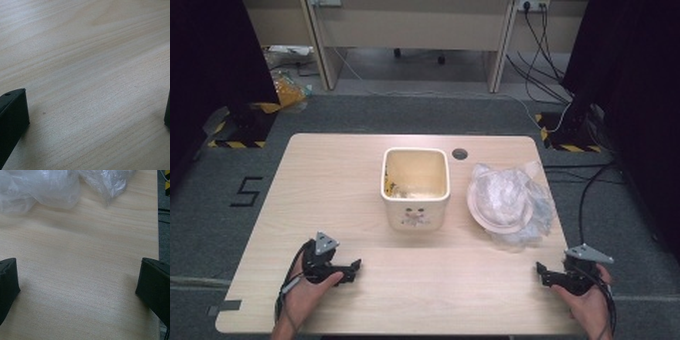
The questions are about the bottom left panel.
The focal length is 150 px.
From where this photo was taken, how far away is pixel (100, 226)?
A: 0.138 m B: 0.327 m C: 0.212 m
A: 0.138 m
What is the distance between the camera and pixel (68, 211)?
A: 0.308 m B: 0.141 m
B: 0.141 m
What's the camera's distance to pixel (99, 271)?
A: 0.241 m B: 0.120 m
B: 0.120 m
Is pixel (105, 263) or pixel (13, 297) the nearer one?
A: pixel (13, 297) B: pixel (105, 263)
A: pixel (13, 297)
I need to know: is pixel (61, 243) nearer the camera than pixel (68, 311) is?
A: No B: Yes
A: No
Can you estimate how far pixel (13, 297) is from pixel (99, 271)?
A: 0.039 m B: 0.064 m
B: 0.064 m
